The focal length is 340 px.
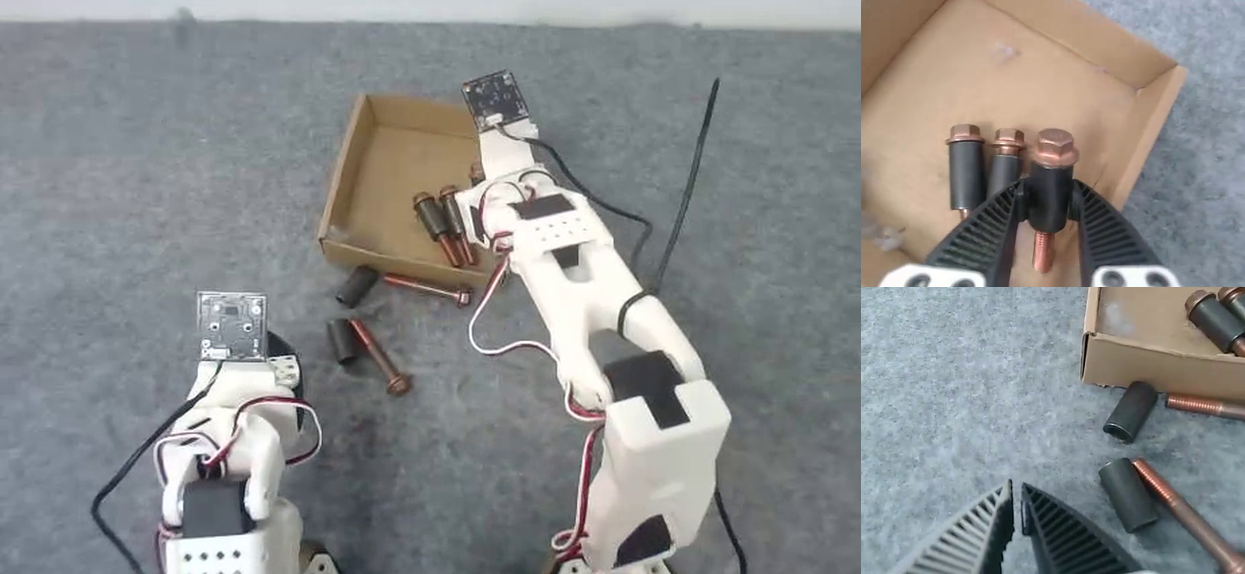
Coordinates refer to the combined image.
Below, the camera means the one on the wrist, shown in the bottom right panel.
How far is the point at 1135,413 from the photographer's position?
17.7cm

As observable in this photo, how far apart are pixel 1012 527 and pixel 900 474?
3.45 inches

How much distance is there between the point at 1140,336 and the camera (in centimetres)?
21.7

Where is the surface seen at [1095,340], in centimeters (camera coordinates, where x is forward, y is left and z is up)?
(16.8, -2.1, 4.4)

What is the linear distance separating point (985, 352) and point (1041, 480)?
0.295 ft

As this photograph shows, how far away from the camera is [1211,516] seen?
17.0 centimetres

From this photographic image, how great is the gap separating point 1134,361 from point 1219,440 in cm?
6.4

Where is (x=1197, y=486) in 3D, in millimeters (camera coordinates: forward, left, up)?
(176, -73, -29)

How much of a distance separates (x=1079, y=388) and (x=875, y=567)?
5.55 inches

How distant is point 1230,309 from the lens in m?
0.209

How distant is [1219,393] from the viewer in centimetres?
18.9

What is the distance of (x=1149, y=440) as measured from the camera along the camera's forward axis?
0.606 feet

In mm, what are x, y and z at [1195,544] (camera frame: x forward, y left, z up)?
(165, -68, -55)

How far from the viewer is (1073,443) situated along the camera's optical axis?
18.6 centimetres

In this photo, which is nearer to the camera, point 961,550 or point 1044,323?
point 961,550

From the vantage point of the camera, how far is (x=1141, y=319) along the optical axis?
0.223 m

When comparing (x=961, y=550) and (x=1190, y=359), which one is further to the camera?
(x=1190, y=359)

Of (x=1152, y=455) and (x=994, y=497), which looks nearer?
(x=994, y=497)

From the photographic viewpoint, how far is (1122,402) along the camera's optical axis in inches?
7.13

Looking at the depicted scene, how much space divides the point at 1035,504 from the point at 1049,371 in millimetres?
110

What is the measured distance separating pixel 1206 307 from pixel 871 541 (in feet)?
0.741
